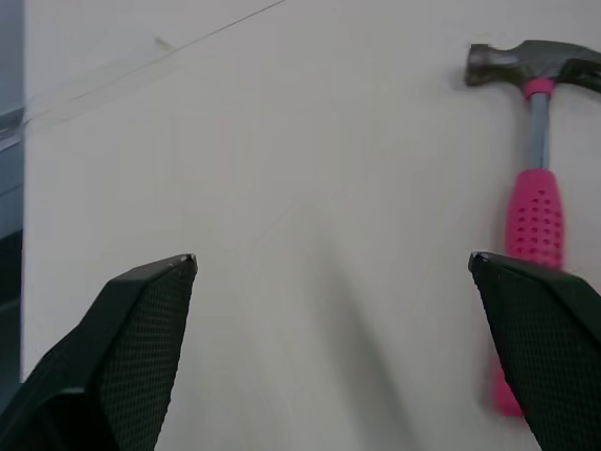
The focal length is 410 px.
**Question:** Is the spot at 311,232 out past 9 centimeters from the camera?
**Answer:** yes

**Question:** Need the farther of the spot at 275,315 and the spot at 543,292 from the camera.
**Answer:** the spot at 275,315

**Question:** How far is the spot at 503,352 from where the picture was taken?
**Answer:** 8.7 centimeters

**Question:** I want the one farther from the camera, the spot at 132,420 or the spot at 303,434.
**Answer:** the spot at 303,434

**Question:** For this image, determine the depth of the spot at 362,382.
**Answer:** 16.4 centimeters

